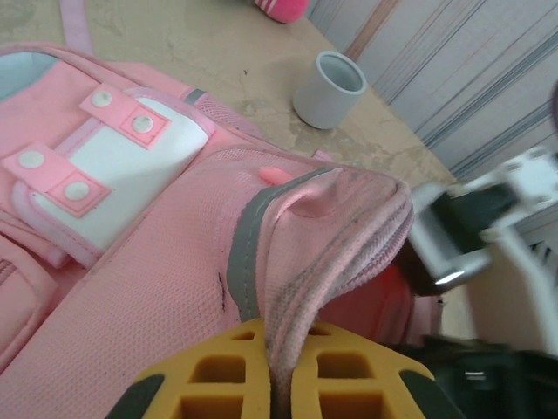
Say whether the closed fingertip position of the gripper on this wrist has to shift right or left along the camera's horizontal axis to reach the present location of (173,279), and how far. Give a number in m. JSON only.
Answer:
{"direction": "left", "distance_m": 0.053}

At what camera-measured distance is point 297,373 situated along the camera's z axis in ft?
0.21

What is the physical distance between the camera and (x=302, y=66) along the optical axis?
20.77 inches

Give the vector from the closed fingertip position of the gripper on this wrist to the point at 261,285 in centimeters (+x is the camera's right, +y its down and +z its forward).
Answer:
(-0.5, -1.2, 0.4)

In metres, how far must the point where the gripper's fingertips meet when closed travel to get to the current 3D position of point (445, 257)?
0.07

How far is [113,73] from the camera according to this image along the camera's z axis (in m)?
0.27

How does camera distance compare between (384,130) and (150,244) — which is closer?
(150,244)

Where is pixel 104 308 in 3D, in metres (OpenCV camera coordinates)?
(-0.089, 0.053, 0.176)

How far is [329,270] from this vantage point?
0.08m

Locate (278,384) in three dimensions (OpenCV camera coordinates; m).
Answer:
(0.001, 0.034, 0.065)

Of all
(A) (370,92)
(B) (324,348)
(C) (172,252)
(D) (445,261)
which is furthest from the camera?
(A) (370,92)

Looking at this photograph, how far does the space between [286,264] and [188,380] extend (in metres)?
0.03

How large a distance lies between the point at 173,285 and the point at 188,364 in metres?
0.11

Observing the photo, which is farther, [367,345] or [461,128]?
[461,128]

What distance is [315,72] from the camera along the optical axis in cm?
41.3

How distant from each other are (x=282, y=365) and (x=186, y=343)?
0.329 ft

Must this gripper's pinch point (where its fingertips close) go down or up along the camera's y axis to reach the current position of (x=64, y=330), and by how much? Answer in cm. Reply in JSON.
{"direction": "down", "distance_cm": 3.0}

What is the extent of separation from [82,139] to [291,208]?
7.72 inches

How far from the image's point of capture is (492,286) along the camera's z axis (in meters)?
0.13

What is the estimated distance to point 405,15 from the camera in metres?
0.56

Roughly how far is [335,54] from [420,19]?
0.737 feet

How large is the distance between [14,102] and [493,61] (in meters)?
0.60

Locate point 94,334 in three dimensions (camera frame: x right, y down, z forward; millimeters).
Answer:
(-90, 63, 168)

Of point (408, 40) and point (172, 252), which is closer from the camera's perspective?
point (172, 252)

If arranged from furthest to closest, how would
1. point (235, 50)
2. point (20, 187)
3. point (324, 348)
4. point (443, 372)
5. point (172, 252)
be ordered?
1. point (235, 50)
2. point (20, 187)
3. point (172, 252)
4. point (443, 372)
5. point (324, 348)

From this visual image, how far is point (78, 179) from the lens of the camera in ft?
0.73

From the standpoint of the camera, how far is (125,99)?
24.7 centimetres
